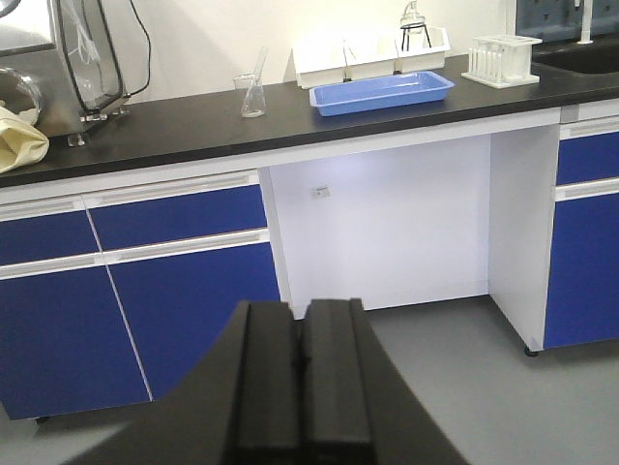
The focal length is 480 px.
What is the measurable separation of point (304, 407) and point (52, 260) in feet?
3.902

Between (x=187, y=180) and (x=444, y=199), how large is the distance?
0.818m

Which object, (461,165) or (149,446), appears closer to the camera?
(149,446)

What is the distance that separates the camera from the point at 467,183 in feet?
4.801

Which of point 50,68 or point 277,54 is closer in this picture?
point 50,68

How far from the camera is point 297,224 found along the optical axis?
58.79 inches

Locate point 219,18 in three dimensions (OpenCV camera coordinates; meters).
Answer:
(-0.262, -0.647, 1.598)

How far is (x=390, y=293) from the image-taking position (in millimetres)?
1608

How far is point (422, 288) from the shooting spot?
1.604 metres

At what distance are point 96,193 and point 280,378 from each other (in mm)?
1074

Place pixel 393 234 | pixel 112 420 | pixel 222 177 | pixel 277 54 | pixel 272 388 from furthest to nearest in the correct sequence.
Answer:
pixel 277 54
pixel 393 234
pixel 112 420
pixel 222 177
pixel 272 388

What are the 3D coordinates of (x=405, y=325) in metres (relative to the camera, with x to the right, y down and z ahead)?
(0.351, 0.367, 1.559)

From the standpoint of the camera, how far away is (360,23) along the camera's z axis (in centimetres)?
161.7

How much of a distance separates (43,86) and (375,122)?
77.4 centimetres

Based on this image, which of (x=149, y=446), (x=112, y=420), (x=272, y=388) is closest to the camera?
(x=149, y=446)

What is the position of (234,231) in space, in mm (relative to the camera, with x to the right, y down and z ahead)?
(-147, 42, 1108)

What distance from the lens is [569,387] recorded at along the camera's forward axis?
1.246 m

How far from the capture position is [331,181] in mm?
1443

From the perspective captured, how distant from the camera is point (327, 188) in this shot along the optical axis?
1451 millimetres

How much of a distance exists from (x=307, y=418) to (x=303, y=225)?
4.659 ft

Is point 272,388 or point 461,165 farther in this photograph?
point 461,165

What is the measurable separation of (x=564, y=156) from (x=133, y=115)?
1.178 m

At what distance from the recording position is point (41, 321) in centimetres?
118.1
